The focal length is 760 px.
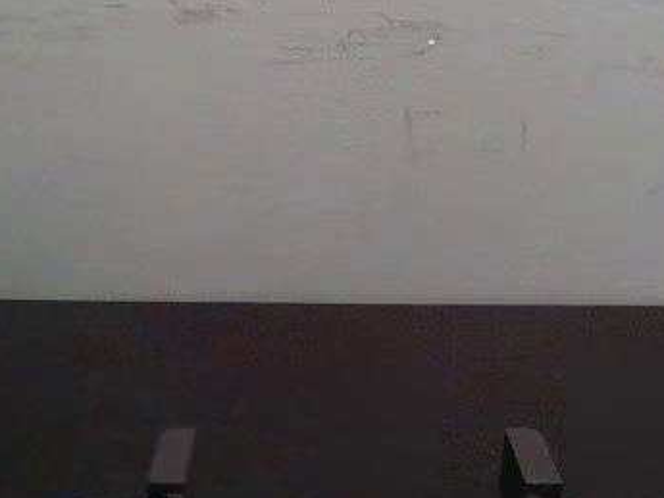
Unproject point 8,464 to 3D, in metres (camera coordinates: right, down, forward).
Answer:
(-0.138, 0.092, 0.322)

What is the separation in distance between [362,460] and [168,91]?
20.7cm

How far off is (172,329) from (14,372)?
0.267 feet

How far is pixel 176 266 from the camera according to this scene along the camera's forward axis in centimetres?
43.6

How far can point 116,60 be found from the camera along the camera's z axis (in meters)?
0.381

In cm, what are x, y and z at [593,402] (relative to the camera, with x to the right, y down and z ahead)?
(12.7, 7.4, 37.4)

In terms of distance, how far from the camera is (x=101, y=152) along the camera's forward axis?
1.324 ft

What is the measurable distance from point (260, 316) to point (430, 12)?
185 millimetres

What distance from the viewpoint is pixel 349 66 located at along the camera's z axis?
0.385 metres

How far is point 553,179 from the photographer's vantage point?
41.8 centimetres

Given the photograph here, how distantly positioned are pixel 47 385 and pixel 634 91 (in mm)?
332

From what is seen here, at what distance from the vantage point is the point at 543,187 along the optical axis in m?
0.420

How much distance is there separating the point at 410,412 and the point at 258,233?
5.27 inches

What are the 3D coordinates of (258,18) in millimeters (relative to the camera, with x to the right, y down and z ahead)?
(-37, -116, 373)

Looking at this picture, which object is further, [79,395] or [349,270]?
[349,270]

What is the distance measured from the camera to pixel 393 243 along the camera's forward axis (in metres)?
0.433

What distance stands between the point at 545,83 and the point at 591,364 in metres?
0.148

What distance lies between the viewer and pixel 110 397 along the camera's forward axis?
1.181 feet

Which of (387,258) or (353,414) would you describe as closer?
(353,414)

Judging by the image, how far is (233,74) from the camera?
38.6 centimetres
